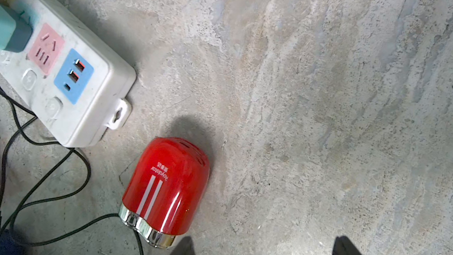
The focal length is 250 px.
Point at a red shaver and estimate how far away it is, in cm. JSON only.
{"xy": [170, 177], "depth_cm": 17.6}
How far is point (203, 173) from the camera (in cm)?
18.4
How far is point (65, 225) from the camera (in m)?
0.23
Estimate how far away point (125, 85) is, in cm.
21.8
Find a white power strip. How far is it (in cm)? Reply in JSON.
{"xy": [71, 78], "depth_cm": 21.0}
